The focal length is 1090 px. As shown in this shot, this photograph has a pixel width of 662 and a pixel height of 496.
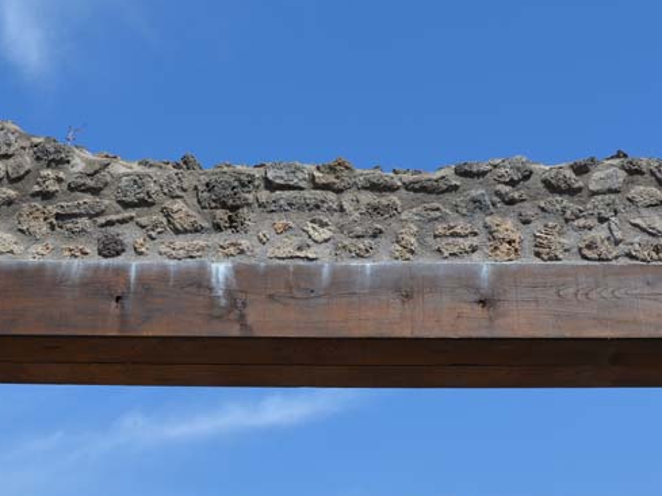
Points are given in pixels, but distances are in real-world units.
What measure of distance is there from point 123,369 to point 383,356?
1.11 m

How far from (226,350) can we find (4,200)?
1133mm

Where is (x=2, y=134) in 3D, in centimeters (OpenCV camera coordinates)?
(-142, -49, 467)

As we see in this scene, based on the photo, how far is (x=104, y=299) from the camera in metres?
4.27

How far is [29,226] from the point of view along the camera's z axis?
4.46m

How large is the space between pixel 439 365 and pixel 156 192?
1387 mm

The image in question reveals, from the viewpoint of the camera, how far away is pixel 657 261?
175 inches

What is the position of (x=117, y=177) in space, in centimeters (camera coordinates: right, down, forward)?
(-90, -30, 457)

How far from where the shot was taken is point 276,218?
14.8ft

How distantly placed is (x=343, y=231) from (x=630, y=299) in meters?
1.18

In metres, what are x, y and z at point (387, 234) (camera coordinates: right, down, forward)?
(0.23, -0.06, 4.49)

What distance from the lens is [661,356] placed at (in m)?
4.46

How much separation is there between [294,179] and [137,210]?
0.67m

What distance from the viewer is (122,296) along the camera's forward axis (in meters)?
4.28

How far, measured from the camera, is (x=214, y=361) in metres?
4.46

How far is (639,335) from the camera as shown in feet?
14.0

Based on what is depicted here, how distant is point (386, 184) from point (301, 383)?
95cm

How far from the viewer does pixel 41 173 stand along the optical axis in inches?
180
